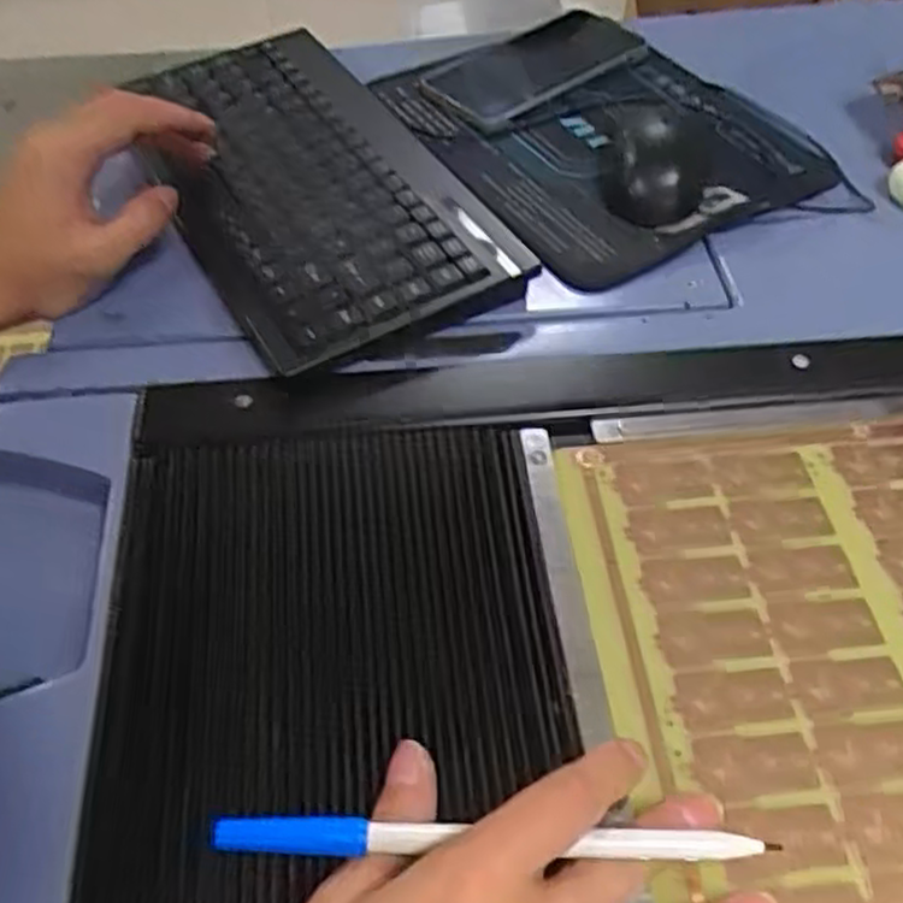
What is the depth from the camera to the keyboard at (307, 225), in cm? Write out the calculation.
Edges: (263, 40), (394, 334)
Actual size across the line of sight ≈ 18.5 cm
Apparent size = √((394 − 263)² + (334 − 40)²) = 322 px
Focal length ≈ 900 px
Depth = focal length × actual size ÷ apparent size = 900 × 18.5 ÷ 322 = 51.7 cm
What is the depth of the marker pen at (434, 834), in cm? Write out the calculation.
Edges: (210, 838), (780, 845)
Actual size across the line of sight ≈ 18.0 cm
Apparent size = √((780 − 210)² + (845 − 838)²) = 570 px
Depth = focal length × actual size ÷ apparent size = 900 × 18.0 ÷ 570 = 28.4 cm
